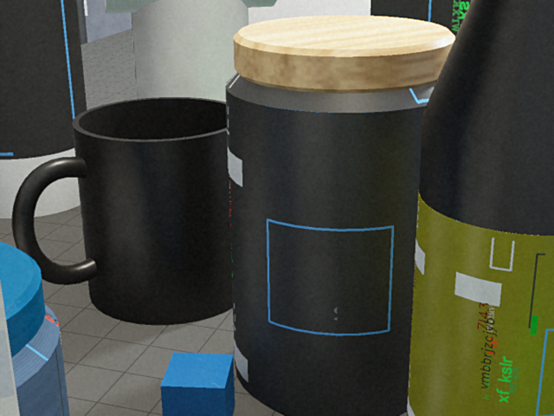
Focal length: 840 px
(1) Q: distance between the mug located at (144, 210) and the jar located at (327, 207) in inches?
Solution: 4.9in or so.
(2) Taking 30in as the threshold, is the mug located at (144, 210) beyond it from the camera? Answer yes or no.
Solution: No.
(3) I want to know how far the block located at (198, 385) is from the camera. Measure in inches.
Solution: It's 12.4in away.
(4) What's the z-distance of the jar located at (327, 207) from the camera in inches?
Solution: The jar located at (327, 207) sits about 11.5in away.
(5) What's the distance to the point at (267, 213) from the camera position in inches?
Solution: The depth is 11.9in.
